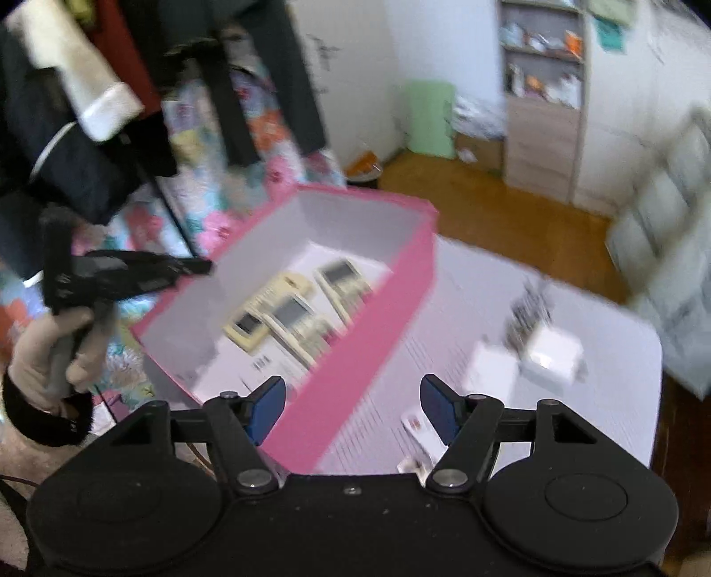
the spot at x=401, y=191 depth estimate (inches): 76.9
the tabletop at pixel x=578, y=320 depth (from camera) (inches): 13.0
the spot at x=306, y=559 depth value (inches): 1.5
